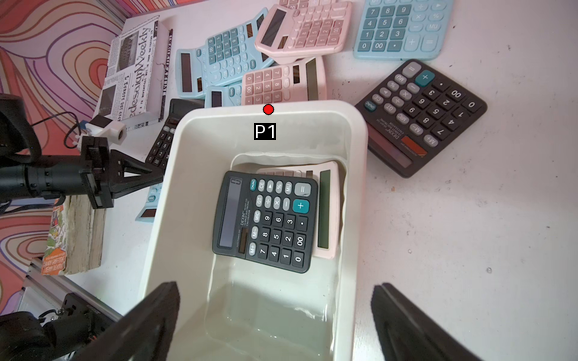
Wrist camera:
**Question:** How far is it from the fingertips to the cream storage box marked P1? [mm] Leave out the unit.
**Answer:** 163

